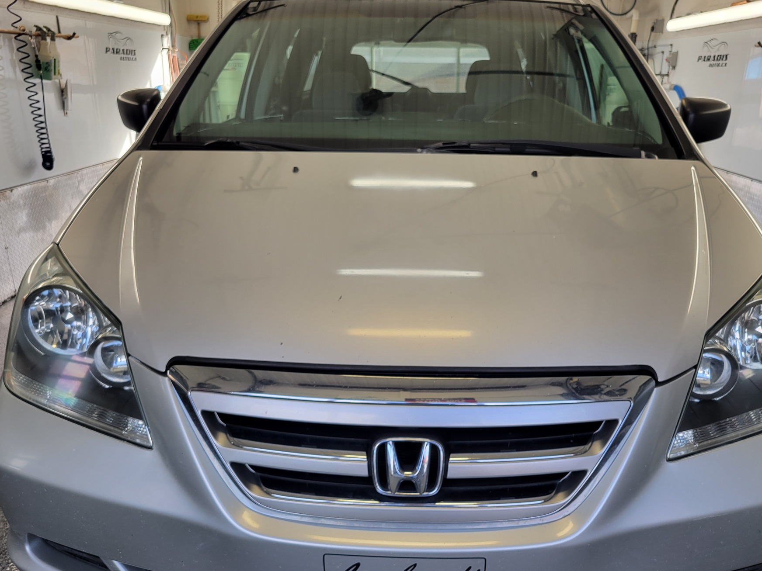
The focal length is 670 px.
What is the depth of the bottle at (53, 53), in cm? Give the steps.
Edges: (50, 29), (57, 79)
True size ~ 33.2 cm
Size in the image = sqrt((57 - 50)**2 + (79 - 29)**2) = 50 px
Distance = focal length * true size / size in the image = 670 * 33.2 / 50 = 444.9 cm
